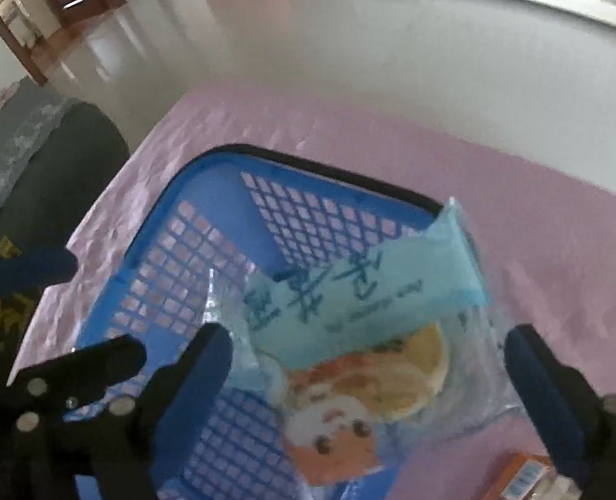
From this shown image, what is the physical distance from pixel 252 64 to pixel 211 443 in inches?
50.24

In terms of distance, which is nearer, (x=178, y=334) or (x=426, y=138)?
(x=178, y=334)

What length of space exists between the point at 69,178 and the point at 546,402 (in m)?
0.761

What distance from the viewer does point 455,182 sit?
30.8 centimetres

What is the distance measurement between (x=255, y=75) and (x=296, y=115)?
945 millimetres

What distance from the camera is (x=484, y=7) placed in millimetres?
1045

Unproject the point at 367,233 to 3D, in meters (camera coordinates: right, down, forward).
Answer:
(0.036, -0.010, 0.224)

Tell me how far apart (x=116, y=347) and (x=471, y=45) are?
4.073 ft

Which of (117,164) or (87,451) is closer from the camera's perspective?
(87,451)

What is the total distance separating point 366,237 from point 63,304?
378mm

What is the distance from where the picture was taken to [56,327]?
374mm

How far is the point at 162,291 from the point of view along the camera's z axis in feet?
0.806

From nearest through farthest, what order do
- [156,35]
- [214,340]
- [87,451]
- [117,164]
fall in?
[87,451] → [214,340] → [117,164] → [156,35]

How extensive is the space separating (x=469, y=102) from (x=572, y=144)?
1.002ft

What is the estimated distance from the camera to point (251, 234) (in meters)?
0.285

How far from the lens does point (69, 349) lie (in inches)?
13.99

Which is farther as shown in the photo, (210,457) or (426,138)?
(426,138)

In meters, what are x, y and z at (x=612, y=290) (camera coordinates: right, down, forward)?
(0.239, 0.038, 0.227)

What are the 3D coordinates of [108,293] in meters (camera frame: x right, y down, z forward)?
(-0.124, 0.028, 0.207)

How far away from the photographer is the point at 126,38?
1785mm

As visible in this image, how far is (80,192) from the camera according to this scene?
2.061 feet

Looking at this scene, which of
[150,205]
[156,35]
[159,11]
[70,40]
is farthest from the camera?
[70,40]

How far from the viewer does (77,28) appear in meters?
2.384
